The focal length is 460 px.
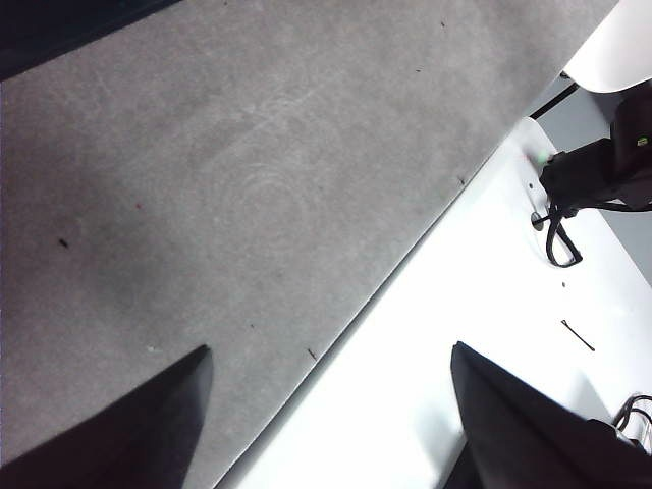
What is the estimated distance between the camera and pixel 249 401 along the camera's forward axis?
0.276 metres

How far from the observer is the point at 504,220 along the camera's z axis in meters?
0.442

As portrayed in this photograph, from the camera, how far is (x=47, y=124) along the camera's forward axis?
0.248 metres

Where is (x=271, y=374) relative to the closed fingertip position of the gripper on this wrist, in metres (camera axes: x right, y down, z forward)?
(-0.040, 0.051, 0.164)

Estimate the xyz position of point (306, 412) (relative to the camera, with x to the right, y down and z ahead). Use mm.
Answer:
(-18, 106, 295)

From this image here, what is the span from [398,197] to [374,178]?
0.086ft

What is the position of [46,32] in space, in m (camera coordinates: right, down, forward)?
(-0.159, -0.118, 0.257)

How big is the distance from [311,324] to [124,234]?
127mm

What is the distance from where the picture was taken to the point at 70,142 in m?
0.252

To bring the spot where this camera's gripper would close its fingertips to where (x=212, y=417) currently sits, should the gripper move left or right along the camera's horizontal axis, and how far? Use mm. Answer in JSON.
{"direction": "left", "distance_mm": 70}

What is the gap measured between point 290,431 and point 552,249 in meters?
0.330

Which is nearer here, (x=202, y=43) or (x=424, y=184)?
(x=202, y=43)

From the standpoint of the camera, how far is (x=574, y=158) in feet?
1.509

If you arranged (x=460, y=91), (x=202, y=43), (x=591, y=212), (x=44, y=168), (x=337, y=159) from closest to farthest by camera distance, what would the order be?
(x=44, y=168), (x=202, y=43), (x=337, y=159), (x=460, y=91), (x=591, y=212)

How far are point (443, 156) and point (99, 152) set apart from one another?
0.278 m

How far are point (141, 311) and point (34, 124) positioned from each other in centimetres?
11.3

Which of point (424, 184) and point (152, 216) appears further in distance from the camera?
point (424, 184)

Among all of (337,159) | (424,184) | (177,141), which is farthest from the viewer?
(424,184)

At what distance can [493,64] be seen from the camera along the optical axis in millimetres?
486

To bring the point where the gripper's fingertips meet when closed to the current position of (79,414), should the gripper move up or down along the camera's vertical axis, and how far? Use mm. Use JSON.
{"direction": "down", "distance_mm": 54}

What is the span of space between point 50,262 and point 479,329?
31.5 centimetres

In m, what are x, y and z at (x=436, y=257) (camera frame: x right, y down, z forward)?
(0.086, 0.010, 0.385)

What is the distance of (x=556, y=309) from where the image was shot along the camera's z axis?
0.455 m

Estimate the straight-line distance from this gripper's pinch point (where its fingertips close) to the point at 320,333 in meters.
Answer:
0.190

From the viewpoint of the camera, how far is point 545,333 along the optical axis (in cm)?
43.7

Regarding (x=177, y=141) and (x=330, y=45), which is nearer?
(x=177, y=141)

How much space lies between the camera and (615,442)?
0.074m
